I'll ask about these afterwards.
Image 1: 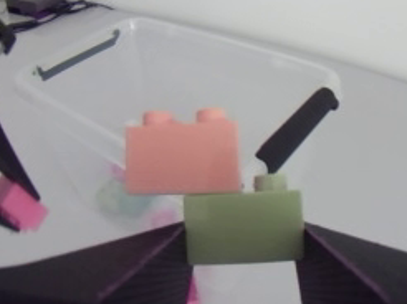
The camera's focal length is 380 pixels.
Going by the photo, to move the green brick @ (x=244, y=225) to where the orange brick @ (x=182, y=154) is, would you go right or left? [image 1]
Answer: left
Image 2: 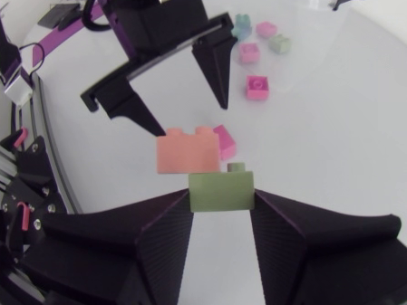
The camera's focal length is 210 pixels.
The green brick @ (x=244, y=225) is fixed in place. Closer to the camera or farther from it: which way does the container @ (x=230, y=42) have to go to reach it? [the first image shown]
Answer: closer
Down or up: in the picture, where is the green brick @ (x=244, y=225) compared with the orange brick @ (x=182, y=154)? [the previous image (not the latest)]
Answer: down
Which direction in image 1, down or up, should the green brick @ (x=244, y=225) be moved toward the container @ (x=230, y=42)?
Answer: up
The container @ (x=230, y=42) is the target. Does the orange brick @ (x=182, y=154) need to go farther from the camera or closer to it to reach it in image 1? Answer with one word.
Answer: farther
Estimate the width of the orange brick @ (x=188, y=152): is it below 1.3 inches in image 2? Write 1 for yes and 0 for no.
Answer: 1
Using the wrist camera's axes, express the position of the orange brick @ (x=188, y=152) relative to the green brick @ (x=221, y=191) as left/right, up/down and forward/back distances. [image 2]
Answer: left: 0.7 inches; up: 0.7 inches; forward: 0.2 inches
